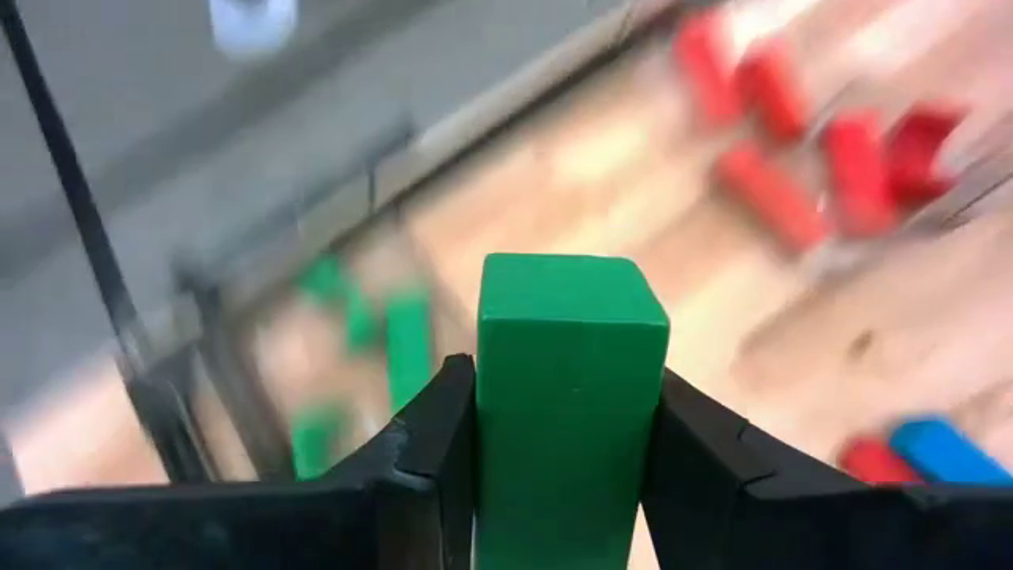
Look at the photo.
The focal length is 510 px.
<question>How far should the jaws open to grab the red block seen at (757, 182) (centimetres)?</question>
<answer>3.4 cm.</answer>
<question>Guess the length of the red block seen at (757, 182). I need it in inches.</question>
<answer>3.5 in.</answer>
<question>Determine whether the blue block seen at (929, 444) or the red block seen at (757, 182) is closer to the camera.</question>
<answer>The blue block.</answer>
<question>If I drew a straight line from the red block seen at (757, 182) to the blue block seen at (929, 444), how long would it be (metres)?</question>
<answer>0.191 m.</answer>
